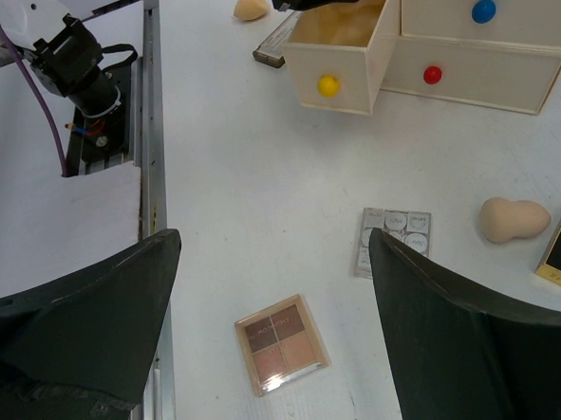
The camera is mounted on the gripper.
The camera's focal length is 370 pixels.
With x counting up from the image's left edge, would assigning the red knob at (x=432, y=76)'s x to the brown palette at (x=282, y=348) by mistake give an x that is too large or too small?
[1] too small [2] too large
2
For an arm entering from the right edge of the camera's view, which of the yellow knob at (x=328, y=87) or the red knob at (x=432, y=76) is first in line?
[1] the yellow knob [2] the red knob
2
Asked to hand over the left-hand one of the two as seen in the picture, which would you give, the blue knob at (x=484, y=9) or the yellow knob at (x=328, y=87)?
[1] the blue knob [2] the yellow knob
2
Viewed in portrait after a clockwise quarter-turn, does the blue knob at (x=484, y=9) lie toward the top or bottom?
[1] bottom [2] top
1
